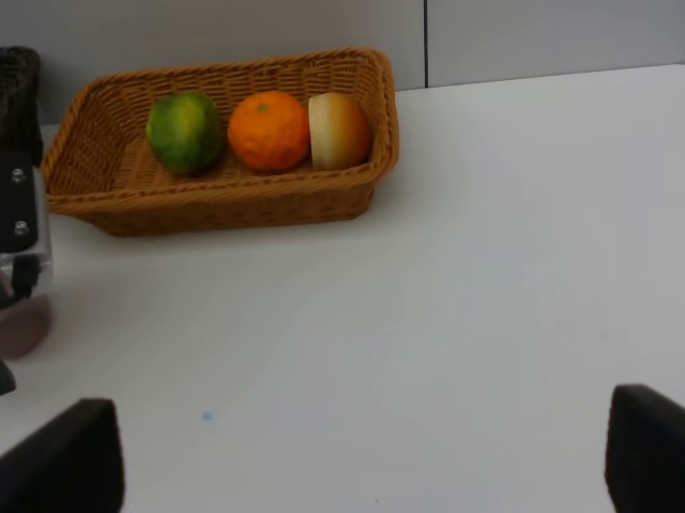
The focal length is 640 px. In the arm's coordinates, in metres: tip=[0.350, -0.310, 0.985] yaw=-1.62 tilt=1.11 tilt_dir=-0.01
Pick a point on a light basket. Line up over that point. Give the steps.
Light basket: pixel (380, 96)
Where the gripper would land: below the image
Error right in the image ~ 0.012 m
Error up in the image ~ 0.371 m
Image right, in the arm's axes = (cos(yaw), sin(yaw)) = (cos(-1.62), sin(-1.62)) = (-0.049, -0.999)
Image up, in the arm's axes = (-sin(yaw), cos(yaw)) = (0.999, -0.049)
Move = error right * image right + error up * image up = 0.012 * (-0.049, -0.999) + 0.371 * (0.999, -0.049) = (0.370, -0.030) m
New position = tip + move = (0.350, -0.310) + (0.370, -0.030) = (0.720, -0.340) m
Length of the move = sqrt(0.370**2 + (-0.030)**2) = 0.371 m
Lined up before the move (within 0.02 m)? 0.371 >= 0.02, so no
